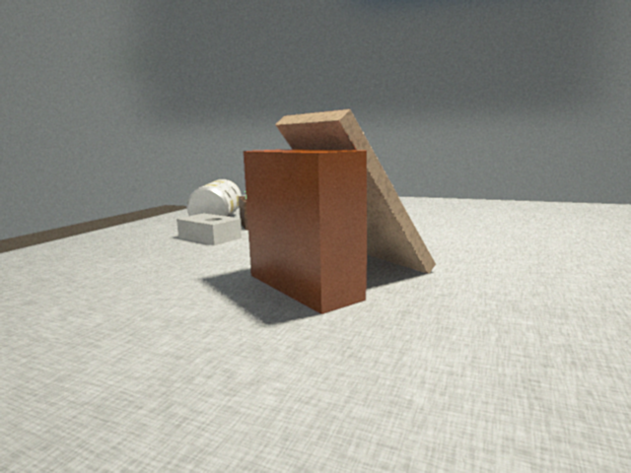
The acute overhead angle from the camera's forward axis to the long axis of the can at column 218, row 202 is 0 deg.
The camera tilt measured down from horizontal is 13 deg.
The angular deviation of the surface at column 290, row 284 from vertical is 0 deg.
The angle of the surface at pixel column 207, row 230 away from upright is 1 deg.
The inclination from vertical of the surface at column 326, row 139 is 37 deg.
